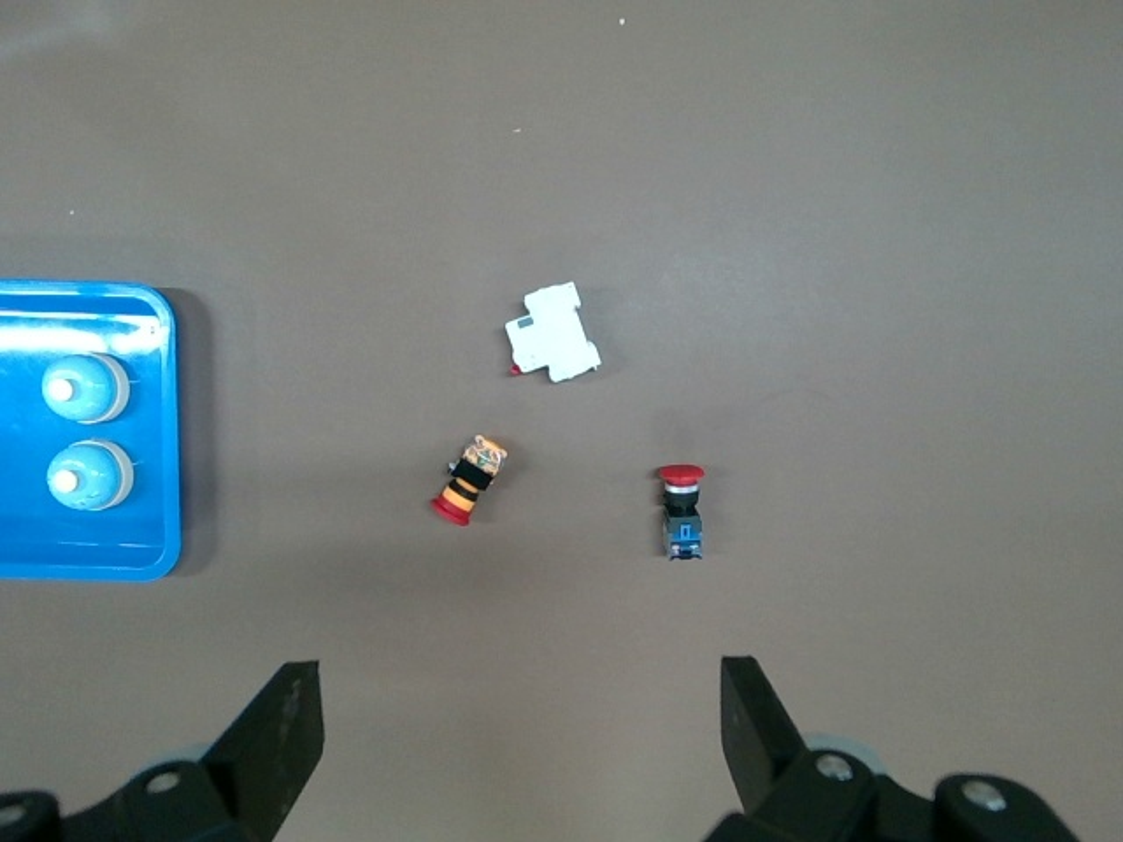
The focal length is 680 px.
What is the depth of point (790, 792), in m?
0.099
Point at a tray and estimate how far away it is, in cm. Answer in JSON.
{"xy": [106, 558], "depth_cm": 61.5}
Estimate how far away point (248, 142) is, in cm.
59.2
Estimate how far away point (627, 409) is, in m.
0.608
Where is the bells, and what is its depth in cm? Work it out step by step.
Position in the image: (83, 390)
Edges: (85, 355), (85, 423)
Size in the image = 423 - 355 = 68 px
Real size: about 6.0 cm
Distance from the camera = focal length * real size / size in the image = 680 * 6.0 / 68 = 60.0 cm
